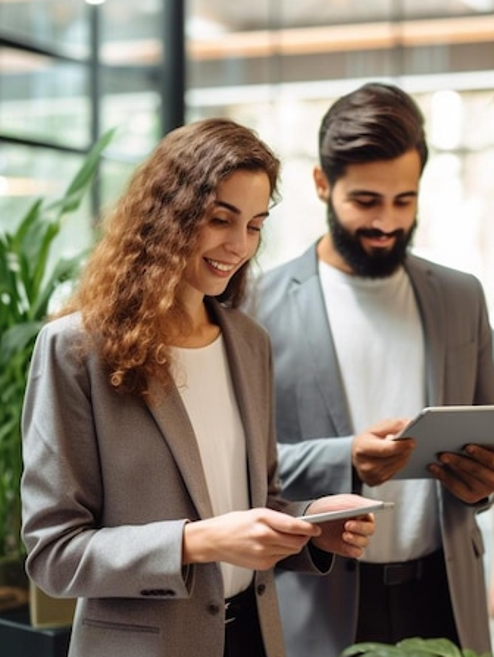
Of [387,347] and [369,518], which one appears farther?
[387,347]

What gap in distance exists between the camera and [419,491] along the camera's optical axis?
7.13ft

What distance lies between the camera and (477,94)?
1021 cm

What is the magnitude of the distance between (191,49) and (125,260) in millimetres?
9597

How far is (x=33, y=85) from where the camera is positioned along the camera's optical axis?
488 centimetres

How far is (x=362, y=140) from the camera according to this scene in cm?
216

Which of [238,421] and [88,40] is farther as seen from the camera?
[88,40]

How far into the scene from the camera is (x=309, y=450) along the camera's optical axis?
2.11 m

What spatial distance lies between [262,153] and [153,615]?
65cm

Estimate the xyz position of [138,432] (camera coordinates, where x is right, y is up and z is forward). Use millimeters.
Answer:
(-141, -136, 1636)

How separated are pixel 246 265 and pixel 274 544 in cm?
54

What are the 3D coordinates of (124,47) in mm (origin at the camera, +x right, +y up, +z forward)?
(-526, 1204, 5444)

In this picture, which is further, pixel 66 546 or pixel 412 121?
pixel 412 121

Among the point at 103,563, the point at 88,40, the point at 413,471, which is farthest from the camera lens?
the point at 88,40

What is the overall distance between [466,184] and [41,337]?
8.45 meters

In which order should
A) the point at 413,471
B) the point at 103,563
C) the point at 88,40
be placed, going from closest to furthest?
the point at 103,563 → the point at 413,471 → the point at 88,40

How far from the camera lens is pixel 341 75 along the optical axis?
35.1 ft

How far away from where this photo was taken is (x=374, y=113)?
85.6 inches

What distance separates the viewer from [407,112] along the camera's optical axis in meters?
2.24

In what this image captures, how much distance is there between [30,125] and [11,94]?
0.16 m

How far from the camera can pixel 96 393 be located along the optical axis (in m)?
1.62

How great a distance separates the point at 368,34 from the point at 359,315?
28.3 feet

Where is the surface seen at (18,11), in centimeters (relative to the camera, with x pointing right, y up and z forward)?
(-86, 119, 477)
